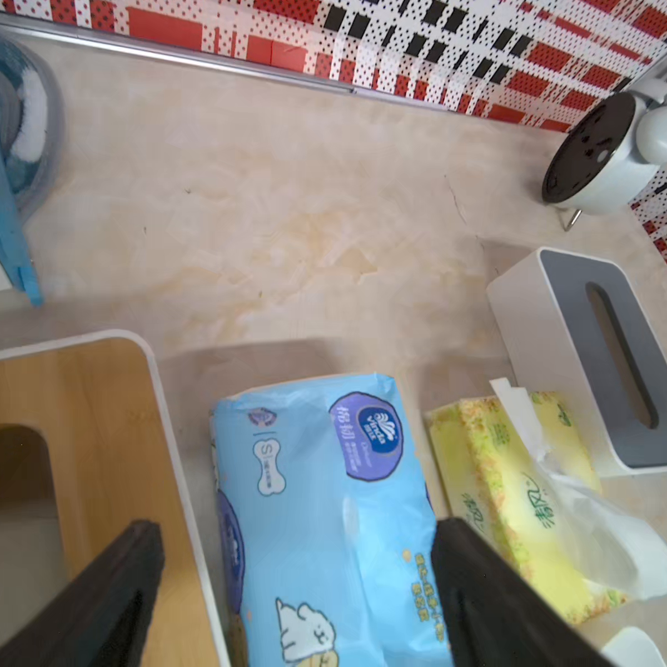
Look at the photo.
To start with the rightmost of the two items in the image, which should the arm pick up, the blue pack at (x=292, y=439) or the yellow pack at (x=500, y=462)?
the yellow pack

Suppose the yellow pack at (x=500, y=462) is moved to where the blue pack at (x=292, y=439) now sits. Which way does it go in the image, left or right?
left

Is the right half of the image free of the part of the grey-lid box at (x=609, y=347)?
no

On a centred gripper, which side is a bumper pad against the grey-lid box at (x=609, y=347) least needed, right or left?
left

